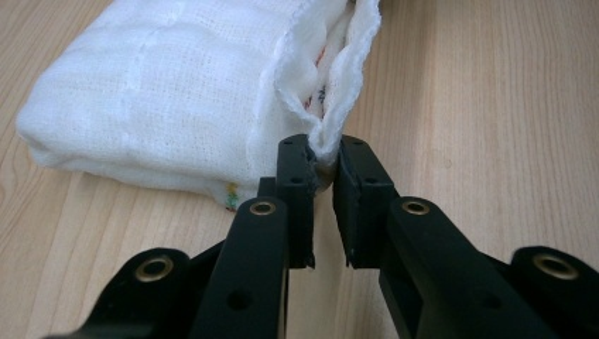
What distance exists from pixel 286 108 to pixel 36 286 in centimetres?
12.7

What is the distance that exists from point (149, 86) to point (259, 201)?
0.240 feet

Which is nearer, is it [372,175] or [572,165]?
[372,175]

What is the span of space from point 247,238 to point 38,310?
117 mm

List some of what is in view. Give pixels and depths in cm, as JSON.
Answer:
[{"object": "cloth", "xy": [156, 91], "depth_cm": 11.6}]

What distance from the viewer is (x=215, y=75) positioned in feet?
0.394

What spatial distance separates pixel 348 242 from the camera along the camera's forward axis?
8.6 cm

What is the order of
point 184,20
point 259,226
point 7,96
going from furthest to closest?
point 7,96 → point 184,20 → point 259,226

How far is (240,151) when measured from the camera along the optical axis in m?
0.112

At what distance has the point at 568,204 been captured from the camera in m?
0.117

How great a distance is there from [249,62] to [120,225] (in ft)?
0.292

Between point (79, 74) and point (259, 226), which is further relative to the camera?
point (79, 74)

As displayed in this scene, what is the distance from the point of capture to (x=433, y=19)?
0.161m

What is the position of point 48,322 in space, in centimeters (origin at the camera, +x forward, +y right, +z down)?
(11.9, -9.8, 6.0)

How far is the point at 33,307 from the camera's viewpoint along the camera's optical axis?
12.2 centimetres

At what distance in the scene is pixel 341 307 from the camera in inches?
4.37

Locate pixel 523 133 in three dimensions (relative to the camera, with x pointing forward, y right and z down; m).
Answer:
(0.131, 0.096, -0.016)

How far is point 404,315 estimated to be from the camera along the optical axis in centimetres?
6.8
